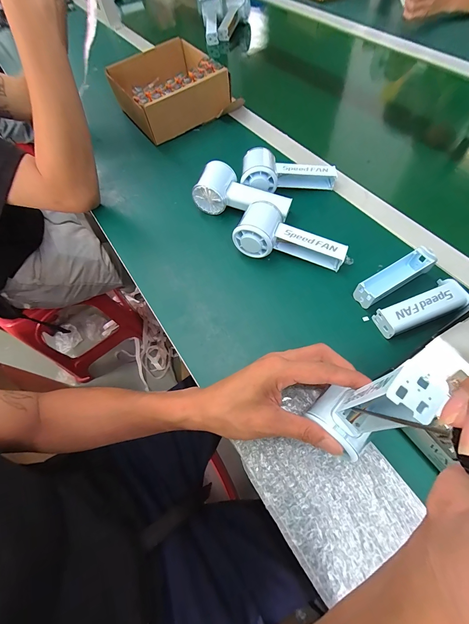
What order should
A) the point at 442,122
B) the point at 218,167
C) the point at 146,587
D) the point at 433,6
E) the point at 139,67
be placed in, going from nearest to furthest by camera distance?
the point at 146,587 → the point at 218,167 → the point at 139,67 → the point at 433,6 → the point at 442,122

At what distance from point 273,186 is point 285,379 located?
0.323 m

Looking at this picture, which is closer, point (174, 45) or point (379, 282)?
point (379, 282)

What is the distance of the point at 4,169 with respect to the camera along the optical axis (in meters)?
0.386

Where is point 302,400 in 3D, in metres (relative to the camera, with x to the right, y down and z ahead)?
(0.076, 0.098, 0.304)

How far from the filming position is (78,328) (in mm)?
1226

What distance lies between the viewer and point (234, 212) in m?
0.446

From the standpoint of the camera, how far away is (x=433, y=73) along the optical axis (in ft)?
3.429

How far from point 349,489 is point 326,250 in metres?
0.274

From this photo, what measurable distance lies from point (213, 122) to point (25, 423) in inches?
24.16

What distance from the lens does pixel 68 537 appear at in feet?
0.902

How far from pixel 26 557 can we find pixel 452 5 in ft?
4.096

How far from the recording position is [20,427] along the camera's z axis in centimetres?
29.4

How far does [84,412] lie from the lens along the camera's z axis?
12.35 inches

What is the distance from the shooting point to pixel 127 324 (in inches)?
41.03

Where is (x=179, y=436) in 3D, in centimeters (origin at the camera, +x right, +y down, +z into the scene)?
(-10.3, 23.0, 50.5)

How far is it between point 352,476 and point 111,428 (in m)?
0.255

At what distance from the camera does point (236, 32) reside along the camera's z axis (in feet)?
2.644

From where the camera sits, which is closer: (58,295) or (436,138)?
(58,295)

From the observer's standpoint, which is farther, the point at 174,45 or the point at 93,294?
the point at 93,294

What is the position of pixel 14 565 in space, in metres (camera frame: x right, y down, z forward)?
(-0.174, 0.201, 0.216)

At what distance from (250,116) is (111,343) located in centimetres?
85.7

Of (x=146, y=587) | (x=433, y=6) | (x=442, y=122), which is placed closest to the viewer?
(x=146, y=587)
